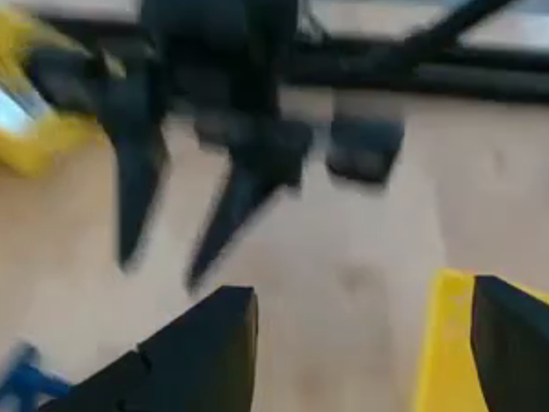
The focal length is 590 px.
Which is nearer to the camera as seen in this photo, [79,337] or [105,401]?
[105,401]

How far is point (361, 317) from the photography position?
394 millimetres

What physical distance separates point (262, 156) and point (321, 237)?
186mm

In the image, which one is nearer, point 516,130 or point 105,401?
point 105,401

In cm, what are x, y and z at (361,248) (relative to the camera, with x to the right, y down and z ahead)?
(6.4, 3.1, 43.3)

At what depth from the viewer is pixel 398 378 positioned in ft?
1.199

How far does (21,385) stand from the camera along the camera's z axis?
348 millimetres

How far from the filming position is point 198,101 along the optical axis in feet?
0.911

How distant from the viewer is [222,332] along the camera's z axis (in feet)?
0.268

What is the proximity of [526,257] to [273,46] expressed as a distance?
28.1 centimetres

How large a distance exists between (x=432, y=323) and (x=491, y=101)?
1.014 feet

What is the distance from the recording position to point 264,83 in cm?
27.1

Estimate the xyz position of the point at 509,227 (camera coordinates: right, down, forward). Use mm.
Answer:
(184, 17, 453)

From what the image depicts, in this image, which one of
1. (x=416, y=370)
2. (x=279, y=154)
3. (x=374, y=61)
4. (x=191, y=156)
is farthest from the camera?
(x=374, y=61)

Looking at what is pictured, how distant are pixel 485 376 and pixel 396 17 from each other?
0.614m

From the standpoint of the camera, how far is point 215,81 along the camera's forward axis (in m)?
0.272

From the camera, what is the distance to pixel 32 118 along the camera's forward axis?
1.617 ft

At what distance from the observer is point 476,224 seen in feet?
1.492

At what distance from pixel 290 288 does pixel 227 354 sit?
1.084 feet

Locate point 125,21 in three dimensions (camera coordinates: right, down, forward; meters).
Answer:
(-0.147, -0.184, 0.593)

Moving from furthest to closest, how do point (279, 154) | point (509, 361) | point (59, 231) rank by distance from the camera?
point (59, 231)
point (279, 154)
point (509, 361)

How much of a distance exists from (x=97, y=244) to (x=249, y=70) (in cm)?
21.4

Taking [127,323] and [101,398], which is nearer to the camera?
[101,398]
